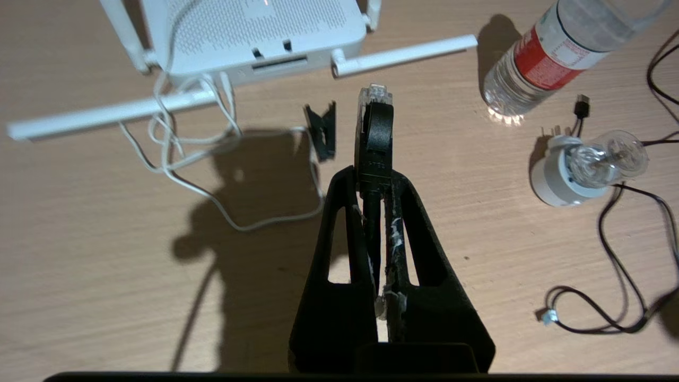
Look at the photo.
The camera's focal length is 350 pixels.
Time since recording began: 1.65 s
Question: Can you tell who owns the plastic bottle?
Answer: No, the photo doesn't show who owns it.

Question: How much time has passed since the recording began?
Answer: 1.65 s

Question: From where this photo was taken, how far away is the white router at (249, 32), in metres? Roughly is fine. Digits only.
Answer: 0.36

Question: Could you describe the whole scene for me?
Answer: A black gripper reaches over a light wood-look tabletop, casting a dark shadow to its left. A white device with antennas and a tangle of white cable sit at the upper left, with a small black clip nearby. On the right are a clear bottle with a red and white label, a clear bulb-like object on a round white base, and some black cables.

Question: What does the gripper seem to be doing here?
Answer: Possibly holding a small clear piece above the table

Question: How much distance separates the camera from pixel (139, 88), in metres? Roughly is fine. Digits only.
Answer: 0.36

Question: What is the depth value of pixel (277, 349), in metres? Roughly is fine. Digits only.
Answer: 0.31

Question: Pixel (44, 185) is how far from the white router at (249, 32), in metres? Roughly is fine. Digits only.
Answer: 0.25

